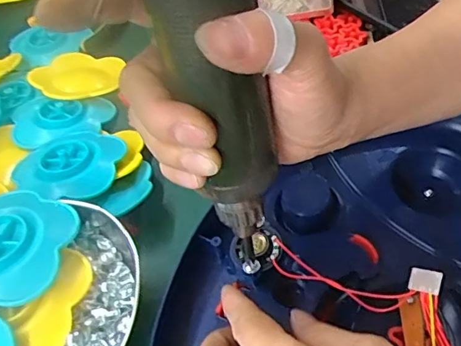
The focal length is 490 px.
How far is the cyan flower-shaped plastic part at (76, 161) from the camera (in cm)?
36.2
